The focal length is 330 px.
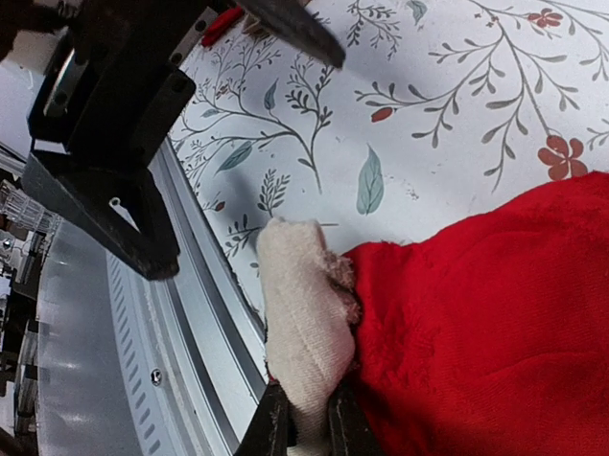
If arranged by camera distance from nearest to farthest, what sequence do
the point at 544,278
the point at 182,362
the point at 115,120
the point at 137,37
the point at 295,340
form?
1. the point at 544,278
2. the point at 295,340
3. the point at 137,37
4. the point at 115,120
5. the point at 182,362

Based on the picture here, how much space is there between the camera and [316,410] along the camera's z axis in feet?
0.244

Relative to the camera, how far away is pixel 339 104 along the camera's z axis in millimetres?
153

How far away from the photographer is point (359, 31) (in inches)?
6.53

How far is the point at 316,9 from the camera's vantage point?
0.684 ft

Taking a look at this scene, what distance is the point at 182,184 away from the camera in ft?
0.751

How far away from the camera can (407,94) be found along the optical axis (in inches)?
5.08

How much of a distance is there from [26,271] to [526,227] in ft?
3.781

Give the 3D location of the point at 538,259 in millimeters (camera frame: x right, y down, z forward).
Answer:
(57, 8, 65)

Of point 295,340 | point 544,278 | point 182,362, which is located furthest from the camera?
point 182,362

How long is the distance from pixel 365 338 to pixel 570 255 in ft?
0.193

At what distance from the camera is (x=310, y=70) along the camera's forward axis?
0.591ft

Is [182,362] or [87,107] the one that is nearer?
[87,107]

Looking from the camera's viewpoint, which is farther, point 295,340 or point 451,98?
point 451,98

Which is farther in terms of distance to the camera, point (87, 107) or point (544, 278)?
point (87, 107)

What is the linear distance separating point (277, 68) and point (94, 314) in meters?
0.276

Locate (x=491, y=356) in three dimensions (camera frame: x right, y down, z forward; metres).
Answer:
(0.045, 0.031, 0.066)

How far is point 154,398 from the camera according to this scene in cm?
16.1

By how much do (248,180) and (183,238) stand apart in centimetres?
6.2

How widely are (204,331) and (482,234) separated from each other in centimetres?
13.5

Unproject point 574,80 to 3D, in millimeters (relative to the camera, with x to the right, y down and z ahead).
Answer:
(98, -53, 82)

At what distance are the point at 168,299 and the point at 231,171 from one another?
8.7 centimetres

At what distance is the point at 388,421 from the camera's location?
79 mm
